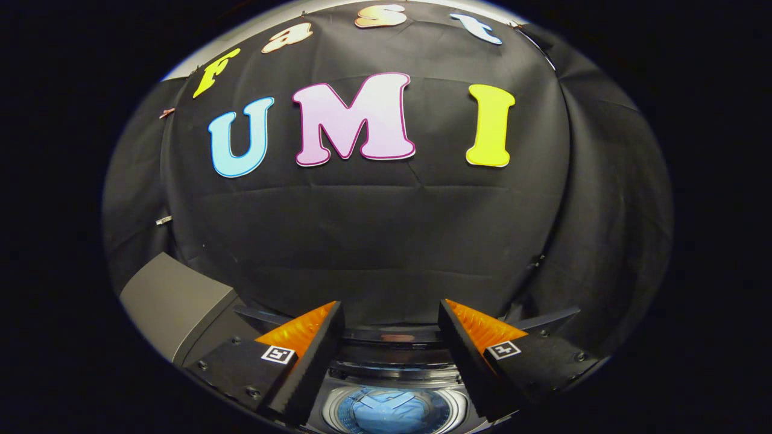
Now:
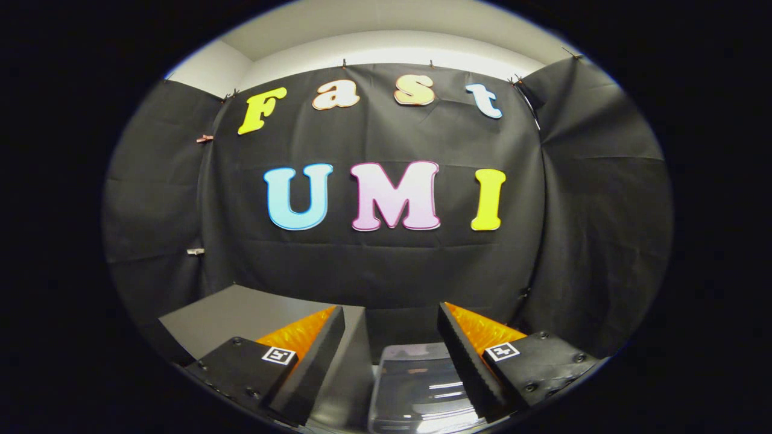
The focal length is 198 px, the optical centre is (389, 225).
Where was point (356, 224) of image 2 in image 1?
[300, 158]
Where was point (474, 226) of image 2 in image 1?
[470, 159]
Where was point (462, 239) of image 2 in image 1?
[453, 178]
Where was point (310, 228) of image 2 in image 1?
[251, 171]
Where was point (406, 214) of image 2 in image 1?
[364, 139]
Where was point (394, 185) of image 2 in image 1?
[347, 104]
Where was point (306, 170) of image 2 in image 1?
[246, 109]
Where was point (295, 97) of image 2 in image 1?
[247, 52]
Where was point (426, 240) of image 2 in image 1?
[398, 176]
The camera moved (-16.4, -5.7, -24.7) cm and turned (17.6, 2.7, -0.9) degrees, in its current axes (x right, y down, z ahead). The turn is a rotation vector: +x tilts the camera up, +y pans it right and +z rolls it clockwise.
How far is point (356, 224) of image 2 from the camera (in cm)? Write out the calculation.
In image 1: (300, 158)
Lens distortion: too large to triangulate
Depth ≈ 83.3 cm
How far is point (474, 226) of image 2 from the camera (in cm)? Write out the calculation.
In image 1: (470, 159)
Lens distortion: too large to triangulate
Depth ≈ 83.4 cm
